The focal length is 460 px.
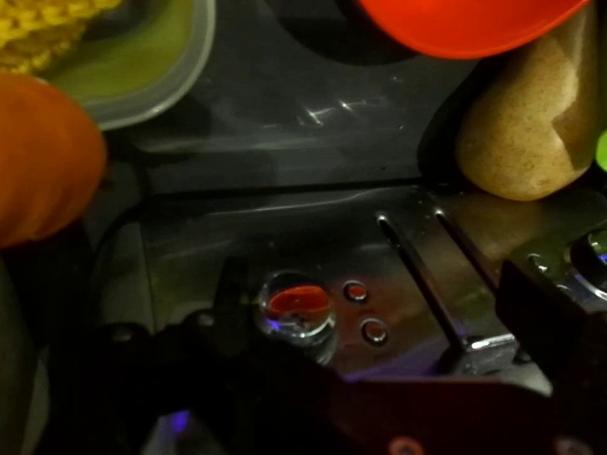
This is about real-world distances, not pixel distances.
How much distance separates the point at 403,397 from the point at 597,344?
47mm

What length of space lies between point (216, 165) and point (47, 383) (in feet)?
0.589

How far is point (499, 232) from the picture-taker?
23.6 cm

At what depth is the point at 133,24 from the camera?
0.452ft

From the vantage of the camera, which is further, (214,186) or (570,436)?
(214,186)

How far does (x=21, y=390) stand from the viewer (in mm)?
226

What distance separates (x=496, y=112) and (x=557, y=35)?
0.139 ft

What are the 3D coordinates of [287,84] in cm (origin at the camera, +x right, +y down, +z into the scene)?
(-0.8, -6.7, 21.9)

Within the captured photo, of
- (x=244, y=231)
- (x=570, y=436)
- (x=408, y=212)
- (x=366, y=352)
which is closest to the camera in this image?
(x=570, y=436)

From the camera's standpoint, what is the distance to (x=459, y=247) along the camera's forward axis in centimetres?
22.3

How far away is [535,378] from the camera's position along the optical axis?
0.181 meters

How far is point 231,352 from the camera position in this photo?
0.322 ft

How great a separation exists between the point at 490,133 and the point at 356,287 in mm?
107

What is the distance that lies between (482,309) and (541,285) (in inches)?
2.38

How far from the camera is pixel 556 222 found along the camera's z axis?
252mm

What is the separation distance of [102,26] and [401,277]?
14.6 centimetres

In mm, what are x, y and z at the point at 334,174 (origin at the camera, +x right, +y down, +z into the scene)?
(17, -30, 262)

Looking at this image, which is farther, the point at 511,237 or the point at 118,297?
the point at 511,237

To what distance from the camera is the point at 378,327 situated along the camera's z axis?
180 millimetres

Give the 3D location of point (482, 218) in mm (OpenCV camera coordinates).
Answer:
(92, -5, 242)

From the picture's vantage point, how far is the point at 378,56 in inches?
8.82

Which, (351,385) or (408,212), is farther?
(408,212)

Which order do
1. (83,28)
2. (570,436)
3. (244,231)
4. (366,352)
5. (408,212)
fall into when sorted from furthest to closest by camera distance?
(408,212) → (244,231) → (366,352) → (83,28) → (570,436)
